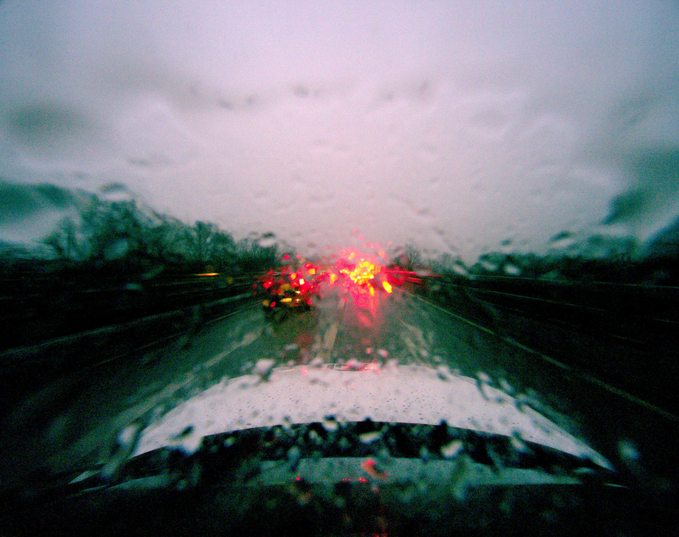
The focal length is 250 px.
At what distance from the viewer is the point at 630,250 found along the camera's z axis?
11392 millimetres

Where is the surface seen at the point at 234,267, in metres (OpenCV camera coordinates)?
(-19.96, 0.01, 46.18)

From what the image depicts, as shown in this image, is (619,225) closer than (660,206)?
Yes

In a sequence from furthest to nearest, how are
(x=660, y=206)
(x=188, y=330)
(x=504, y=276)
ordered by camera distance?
(x=660, y=206), (x=504, y=276), (x=188, y=330)

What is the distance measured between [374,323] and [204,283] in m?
6.32

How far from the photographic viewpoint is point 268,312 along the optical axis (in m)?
7.63

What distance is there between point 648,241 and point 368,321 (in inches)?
493

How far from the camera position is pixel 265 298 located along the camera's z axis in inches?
301

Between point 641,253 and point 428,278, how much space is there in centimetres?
916

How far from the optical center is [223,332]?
609 centimetres

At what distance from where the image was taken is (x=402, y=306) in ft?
32.1

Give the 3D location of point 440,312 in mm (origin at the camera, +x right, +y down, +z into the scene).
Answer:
(3266, 1532, 8652)

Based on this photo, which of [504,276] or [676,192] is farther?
[676,192]

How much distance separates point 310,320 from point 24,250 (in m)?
46.9

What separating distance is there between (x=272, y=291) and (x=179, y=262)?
31.2m

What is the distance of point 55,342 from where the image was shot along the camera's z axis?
5.34 meters

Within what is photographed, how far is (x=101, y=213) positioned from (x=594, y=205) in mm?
50890

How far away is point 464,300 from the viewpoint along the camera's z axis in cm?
1012

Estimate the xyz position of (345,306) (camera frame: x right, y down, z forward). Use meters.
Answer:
(0.06, 1.56, 10.23)

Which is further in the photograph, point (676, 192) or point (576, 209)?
point (676, 192)

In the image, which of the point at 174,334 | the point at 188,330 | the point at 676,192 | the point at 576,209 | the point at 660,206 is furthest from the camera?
the point at 660,206

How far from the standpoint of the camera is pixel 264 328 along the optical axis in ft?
22.7

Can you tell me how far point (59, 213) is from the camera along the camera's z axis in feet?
114
